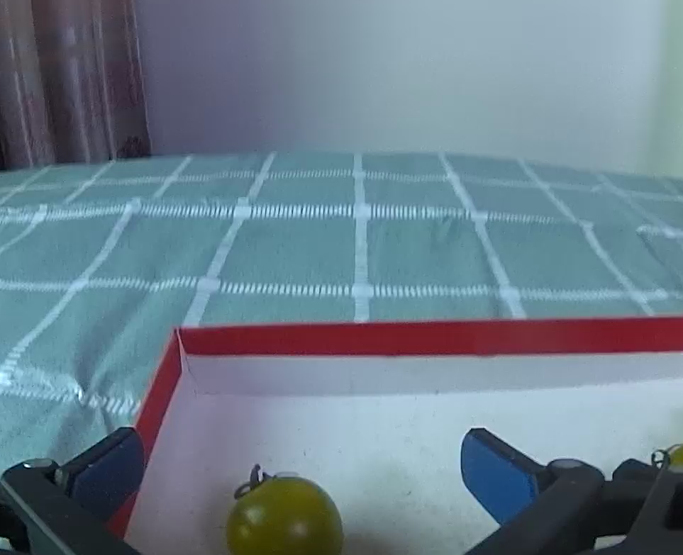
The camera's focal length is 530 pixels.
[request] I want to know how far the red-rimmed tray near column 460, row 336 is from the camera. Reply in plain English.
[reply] The depth of the red-rimmed tray near column 460, row 336 is 22.0 centimetres.
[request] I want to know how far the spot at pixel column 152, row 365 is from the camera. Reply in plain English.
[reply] The depth of the spot at pixel column 152, row 365 is 24.3 centimetres.
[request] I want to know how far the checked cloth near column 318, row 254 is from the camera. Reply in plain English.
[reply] The depth of the checked cloth near column 318, row 254 is 34.8 centimetres.
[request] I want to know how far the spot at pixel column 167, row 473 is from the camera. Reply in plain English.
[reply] The depth of the spot at pixel column 167, row 473 is 18.2 centimetres.
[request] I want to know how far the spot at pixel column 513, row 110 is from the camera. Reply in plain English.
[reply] The depth of the spot at pixel column 513, row 110 is 97.7 centimetres.
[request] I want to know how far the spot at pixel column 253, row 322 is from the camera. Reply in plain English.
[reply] The depth of the spot at pixel column 253, row 322 is 28.1 centimetres.
